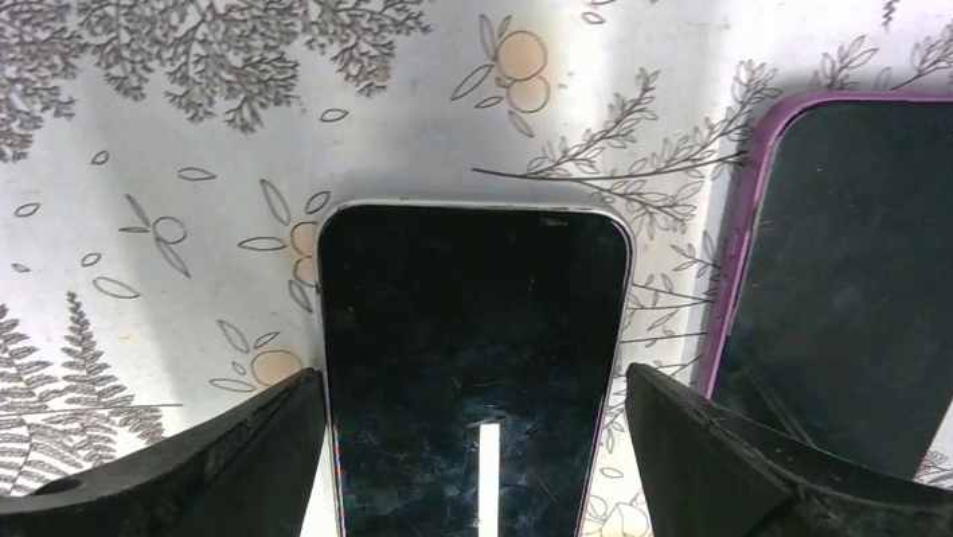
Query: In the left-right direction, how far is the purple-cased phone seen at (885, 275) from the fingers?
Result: right by 9.9 centimetres
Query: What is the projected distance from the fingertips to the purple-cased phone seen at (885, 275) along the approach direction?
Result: 1.3 centimetres
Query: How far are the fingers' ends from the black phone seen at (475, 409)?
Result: 0.8 centimetres
